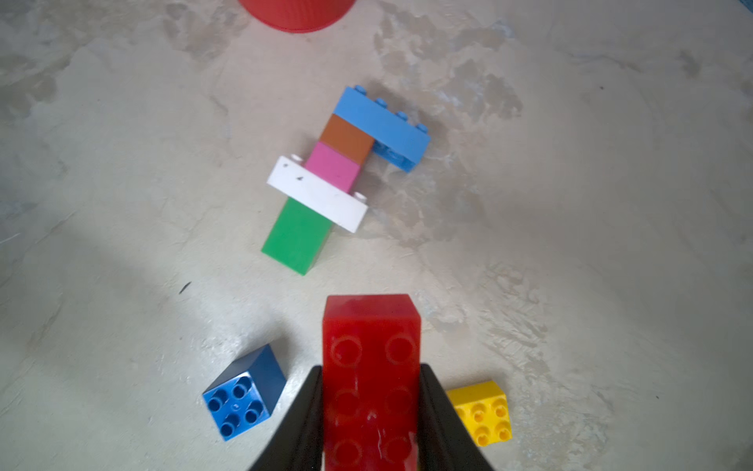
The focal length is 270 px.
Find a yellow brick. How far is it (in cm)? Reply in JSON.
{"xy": [479, 401], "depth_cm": 19.4}
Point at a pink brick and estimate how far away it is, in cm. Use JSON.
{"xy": [328, 164], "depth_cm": 17.5}
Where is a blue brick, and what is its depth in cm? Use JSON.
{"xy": [241, 396], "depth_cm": 16.4}
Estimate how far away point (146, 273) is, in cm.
19.7
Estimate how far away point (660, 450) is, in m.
0.225
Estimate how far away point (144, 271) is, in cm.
19.7
